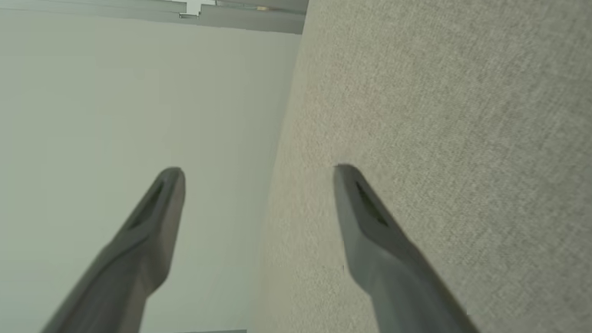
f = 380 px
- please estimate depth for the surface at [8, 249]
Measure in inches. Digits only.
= 32
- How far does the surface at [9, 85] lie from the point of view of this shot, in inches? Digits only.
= 25
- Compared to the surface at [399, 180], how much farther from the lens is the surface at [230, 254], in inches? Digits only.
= 32
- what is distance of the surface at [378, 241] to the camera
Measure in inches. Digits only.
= 3
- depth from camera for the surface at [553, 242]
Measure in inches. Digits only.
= 6
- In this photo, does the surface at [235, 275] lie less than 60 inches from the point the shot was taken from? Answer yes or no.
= yes
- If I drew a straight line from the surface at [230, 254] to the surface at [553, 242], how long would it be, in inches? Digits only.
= 37
